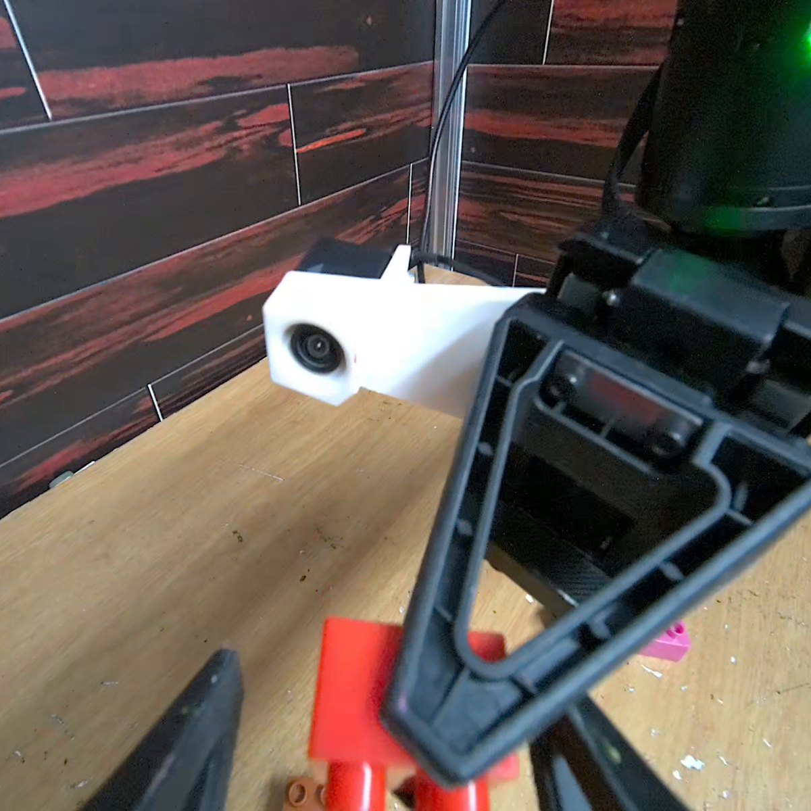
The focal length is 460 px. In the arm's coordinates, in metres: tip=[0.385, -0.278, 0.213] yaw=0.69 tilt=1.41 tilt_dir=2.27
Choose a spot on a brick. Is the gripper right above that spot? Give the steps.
Brick: pixel (349, 695)
Where the gripper would land: (372, 668)
Gap right in the image: about -0.004 m
Gap up in the image: about -0.008 m
Image right, in the arm's axes = (cos(yaw), sin(yaw)) = (cos(0.69), sin(0.69)) = (0.771, 0.637)
Image up, in the arm's axes = (-sin(yaw), cos(yaw)) = (-0.637, 0.771)
Move = gap right * image right + gap up * image up = -0.004 * (0.771, 0.637) + (-0.008) * (-0.637, 0.771) = (0.002, -0.009) m
Goal = tip + move = (0.385, -0.278) + (0.002, -0.009) = (0.387, -0.287) m
Distance to move = sqrt(0.002^2 + (-0.009)^2) = 0.009 m
Lined up (within 0.02 m)? 0.009 < 0.02, so yes
